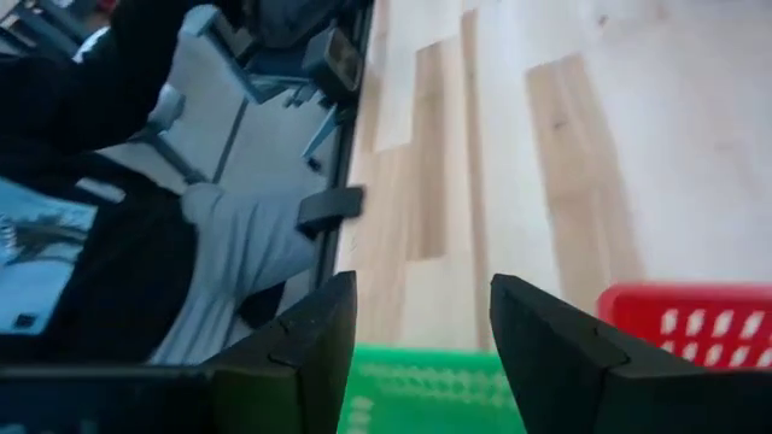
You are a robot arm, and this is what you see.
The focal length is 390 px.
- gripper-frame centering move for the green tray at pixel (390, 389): left by 0.9 cm; down by 7.7 cm
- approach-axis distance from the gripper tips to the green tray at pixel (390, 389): 4.0 cm
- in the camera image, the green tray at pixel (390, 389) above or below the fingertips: below
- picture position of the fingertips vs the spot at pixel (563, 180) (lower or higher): lower
